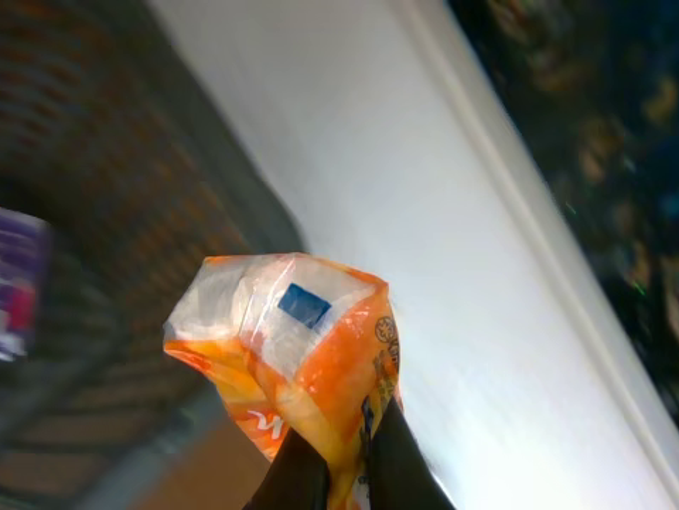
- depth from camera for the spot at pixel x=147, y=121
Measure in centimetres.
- 35.2 cm.
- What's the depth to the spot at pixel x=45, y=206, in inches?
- Roughly 17.9 in from the viewpoint.
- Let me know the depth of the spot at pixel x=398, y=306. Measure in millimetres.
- Roughly 602 mm from the viewpoint.
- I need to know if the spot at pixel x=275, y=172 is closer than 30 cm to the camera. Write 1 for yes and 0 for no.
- 0
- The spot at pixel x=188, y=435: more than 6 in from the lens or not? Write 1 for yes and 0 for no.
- 1
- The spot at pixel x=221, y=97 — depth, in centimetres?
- Close to 58.3 cm.
